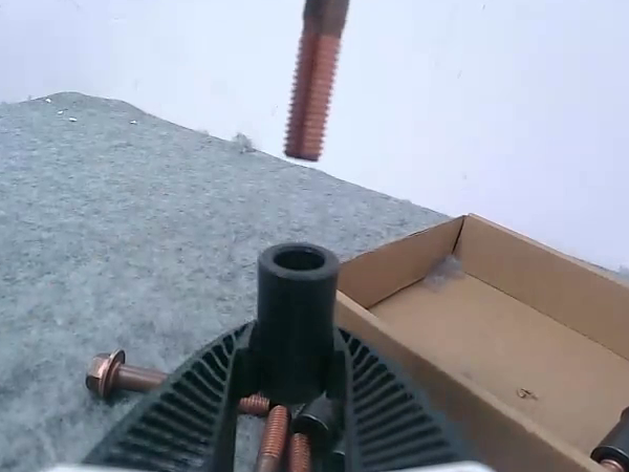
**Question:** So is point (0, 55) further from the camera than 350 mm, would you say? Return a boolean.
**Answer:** True

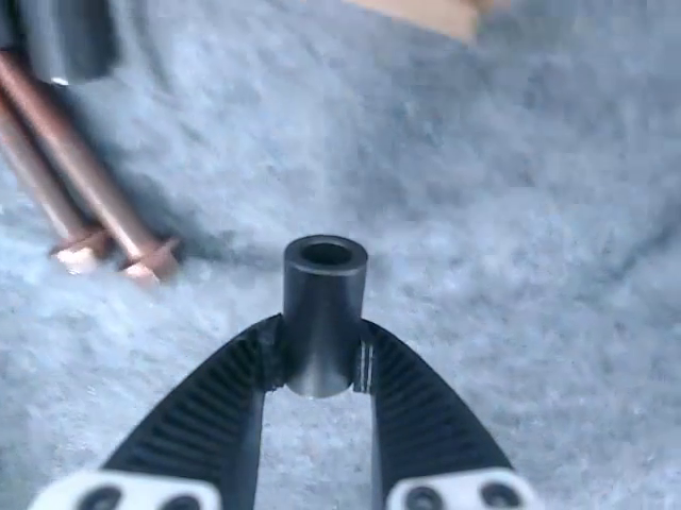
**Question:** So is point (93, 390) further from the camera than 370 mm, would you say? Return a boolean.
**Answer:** False

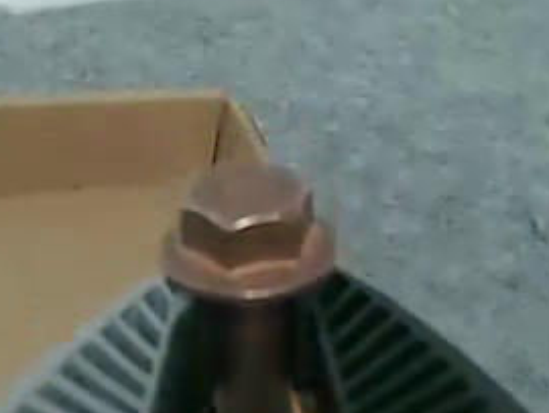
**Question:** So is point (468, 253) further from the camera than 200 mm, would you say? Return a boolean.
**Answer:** True

